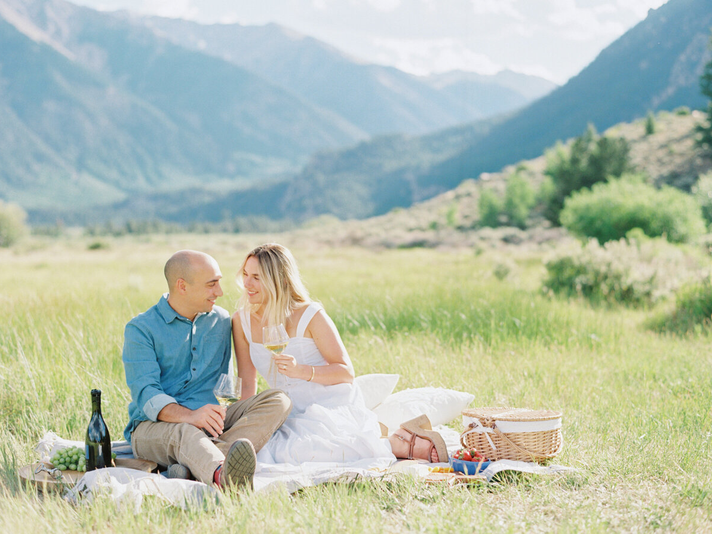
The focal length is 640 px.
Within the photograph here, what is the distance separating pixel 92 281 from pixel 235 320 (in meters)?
12.4

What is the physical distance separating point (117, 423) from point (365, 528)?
330 cm

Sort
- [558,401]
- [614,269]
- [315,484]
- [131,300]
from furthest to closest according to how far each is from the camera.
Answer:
[614,269] > [131,300] > [558,401] > [315,484]

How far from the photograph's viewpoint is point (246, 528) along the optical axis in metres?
3.45

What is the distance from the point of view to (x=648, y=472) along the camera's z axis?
4.55 metres

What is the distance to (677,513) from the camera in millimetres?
3783

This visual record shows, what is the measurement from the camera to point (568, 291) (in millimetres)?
14984

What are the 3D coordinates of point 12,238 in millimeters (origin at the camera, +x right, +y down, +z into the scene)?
(-35489, -2990, 66376)

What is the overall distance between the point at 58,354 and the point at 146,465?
3.46 m

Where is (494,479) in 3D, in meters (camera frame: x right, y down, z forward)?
(0.94, 1.45, 4.38)

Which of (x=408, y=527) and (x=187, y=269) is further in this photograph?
(x=187, y=269)

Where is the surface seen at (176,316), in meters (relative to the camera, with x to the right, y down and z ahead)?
(-1.28, 0.35, 4.58)

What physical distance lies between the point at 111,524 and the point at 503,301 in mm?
8707

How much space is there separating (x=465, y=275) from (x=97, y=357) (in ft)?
42.8

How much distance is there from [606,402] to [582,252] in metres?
9.93

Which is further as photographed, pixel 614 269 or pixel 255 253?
pixel 614 269

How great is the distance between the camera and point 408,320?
1007cm

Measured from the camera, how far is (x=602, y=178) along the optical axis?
41.1 meters

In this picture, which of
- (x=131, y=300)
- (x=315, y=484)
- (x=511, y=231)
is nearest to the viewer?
(x=315, y=484)

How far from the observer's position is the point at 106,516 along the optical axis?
362 cm

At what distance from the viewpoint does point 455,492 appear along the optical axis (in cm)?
393

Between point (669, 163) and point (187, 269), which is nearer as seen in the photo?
point (187, 269)

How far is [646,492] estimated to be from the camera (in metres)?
4.20
